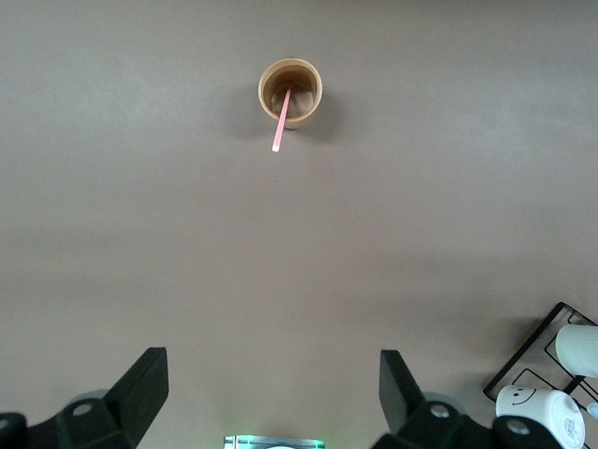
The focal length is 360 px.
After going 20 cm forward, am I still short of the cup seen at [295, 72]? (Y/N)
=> Y.
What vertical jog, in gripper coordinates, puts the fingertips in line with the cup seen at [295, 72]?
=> Up: 23.2 cm.
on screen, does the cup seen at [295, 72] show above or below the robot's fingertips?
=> Above.
